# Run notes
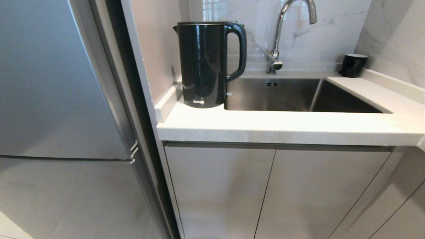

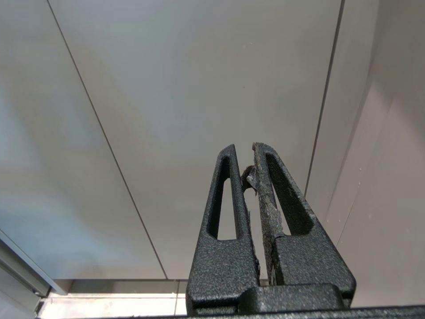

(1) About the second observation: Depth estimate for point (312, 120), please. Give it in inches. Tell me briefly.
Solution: Point (312, 120) sits about 18.7 in away.
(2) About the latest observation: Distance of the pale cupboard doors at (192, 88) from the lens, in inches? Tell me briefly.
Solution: The depth is 17.0 in.
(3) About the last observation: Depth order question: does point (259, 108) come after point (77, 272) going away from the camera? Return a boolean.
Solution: false
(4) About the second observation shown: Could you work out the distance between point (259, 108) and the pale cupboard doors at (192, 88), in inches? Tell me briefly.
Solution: About 4.4 in, straight-line.
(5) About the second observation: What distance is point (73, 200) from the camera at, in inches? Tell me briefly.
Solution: It's 23.9 in away.
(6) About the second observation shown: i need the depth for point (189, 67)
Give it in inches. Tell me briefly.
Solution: About 16.2 in.
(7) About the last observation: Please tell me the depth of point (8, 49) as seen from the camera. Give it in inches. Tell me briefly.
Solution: Looks like 15.6 in.
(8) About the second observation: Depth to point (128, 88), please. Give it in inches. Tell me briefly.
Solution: 17.1 in.
